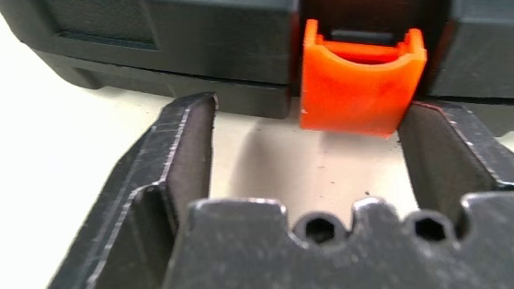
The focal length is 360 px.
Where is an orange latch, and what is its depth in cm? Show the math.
Pixel: (362, 84)
Opposite edges: (301, 74), (418, 84)
Span in pixels = √((418 − 301)² + (84 − 74)²) = 117 px
Real span ≈ 2.9 cm
Depth = focal length × real span / span in pixels = 360 × 2.9 / 117 = 8.9 cm
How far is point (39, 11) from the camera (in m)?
0.100
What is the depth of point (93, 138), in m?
0.130
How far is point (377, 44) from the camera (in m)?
0.096
